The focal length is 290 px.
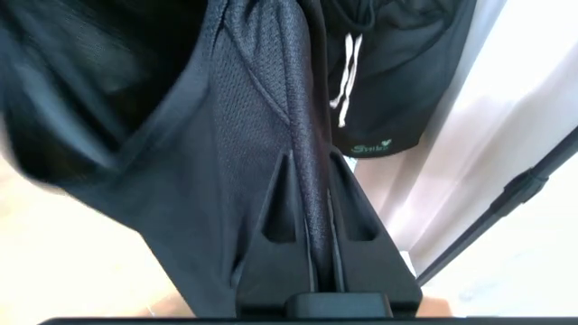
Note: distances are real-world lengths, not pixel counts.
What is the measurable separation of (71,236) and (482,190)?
1.34 m

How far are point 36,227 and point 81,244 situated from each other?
204mm

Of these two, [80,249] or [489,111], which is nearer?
[489,111]

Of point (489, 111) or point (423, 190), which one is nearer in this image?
point (489, 111)

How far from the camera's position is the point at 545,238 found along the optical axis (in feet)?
2.23

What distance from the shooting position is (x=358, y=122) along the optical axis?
23.58 inches

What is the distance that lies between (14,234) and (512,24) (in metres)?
1.56

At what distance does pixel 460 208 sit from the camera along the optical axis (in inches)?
32.48

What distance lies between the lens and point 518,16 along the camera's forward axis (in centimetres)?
44.2

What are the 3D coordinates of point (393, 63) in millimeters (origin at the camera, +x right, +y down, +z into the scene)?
(193, -184, 533)

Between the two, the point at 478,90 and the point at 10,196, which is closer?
the point at 478,90

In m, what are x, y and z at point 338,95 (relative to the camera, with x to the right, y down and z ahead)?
(0.084, -0.115, 0.492)

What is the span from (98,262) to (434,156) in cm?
112.3

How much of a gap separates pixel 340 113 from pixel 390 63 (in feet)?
0.43

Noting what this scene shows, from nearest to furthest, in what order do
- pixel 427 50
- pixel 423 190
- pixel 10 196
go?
1. pixel 427 50
2. pixel 423 190
3. pixel 10 196

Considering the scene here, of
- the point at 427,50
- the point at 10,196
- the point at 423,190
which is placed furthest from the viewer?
the point at 10,196

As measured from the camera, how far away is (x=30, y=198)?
1.14 metres

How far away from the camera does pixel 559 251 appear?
68.1 cm

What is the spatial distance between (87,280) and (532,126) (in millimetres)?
1305

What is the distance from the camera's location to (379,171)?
90.9 cm

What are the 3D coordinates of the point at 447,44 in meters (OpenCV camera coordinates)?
(0.285, -0.213, 0.515)

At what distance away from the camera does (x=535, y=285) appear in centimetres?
80.7

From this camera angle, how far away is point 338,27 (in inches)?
16.62
